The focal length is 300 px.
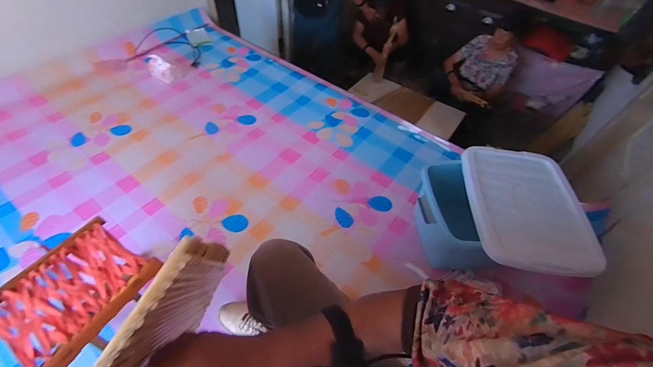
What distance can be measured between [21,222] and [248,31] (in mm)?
2178

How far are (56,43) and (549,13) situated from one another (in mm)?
2560

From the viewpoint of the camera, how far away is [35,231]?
953 millimetres

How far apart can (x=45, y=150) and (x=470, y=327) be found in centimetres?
151.1

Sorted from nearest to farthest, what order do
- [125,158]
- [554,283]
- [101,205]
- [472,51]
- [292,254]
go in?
1. [292,254]
2. [554,283]
3. [101,205]
4. [125,158]
5. [472,51]

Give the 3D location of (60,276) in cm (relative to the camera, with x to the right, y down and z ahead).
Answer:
(-57.9, 20.3, 65.0)

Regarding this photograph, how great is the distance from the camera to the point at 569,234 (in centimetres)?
75.2

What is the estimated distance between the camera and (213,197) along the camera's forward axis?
3.545 ft

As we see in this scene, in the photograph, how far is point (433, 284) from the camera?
1.119 feet

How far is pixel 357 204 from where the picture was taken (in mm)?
1084

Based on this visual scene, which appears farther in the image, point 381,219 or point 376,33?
point 376,33

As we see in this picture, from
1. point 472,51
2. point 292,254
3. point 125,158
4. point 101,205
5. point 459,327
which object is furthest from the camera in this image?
point 472,51

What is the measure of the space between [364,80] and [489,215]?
1736 millimetres

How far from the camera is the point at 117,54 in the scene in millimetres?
1581

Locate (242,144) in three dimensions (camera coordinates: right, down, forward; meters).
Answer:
(-0.344, -0.160, 1.225)

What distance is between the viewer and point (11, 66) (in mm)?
1352

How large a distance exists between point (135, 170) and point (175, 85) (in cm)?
53.7

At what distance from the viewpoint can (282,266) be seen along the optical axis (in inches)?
20.03

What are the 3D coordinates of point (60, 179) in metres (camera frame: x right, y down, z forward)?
(-0.959, -0.014, 1.078)

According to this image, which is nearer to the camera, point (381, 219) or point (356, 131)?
point (381, 219)

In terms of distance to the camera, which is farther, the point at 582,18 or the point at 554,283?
the point at 582,18

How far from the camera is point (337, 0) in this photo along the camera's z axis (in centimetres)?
198.4

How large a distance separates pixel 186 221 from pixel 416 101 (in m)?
1.789
